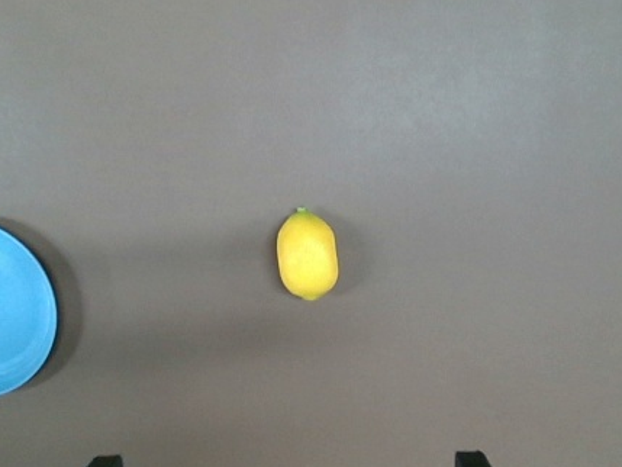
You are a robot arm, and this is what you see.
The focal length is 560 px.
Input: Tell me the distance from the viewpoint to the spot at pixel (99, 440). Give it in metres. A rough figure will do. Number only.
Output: 0.64
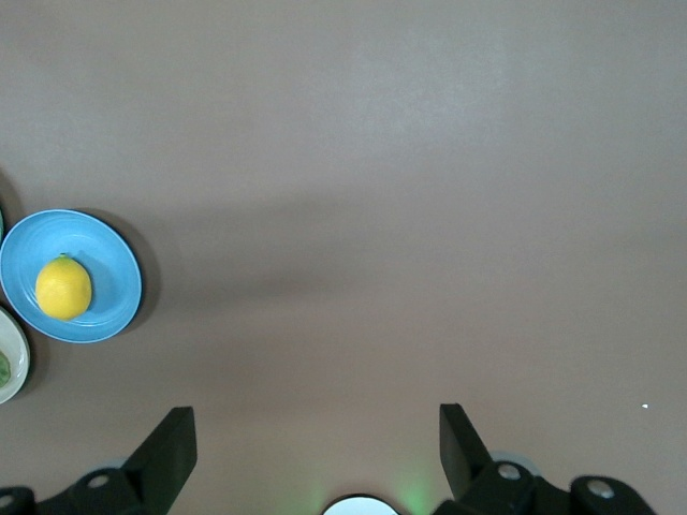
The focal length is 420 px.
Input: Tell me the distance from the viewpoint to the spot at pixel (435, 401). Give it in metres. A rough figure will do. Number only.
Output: 0.66
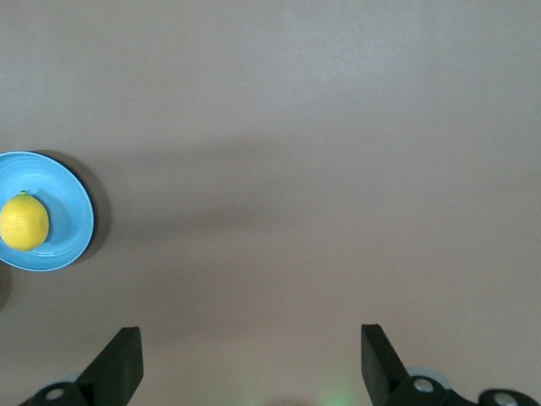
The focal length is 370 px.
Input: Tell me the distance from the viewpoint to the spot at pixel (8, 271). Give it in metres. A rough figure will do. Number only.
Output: 0.65
